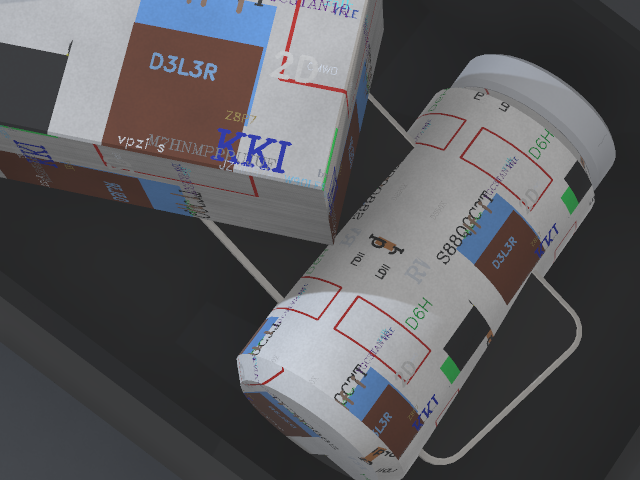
The camera is separated from the jar seen at (428, 268) by 55 centimeters.
The estimated distance from the jar seen at (428, 268) to pixel (450, 477) is 9 centimeters.
A straight line from pixel (342, 286) to pixel (398, 79) would be 11 centimeters long.
Of the pair pixel (450, 477) and pixel (173, 102), the one farther out is pixel (450, 477).
Relative to the camera, pixel (398, 79) sits at a depth of 63 centimeters.
Measured point to point, pixel (187, 396) and pixel (597, 476) are 15 centimeters apart.
distance from pixel (173, 102) to pixel (194, 233) is roughly 11 centimeters
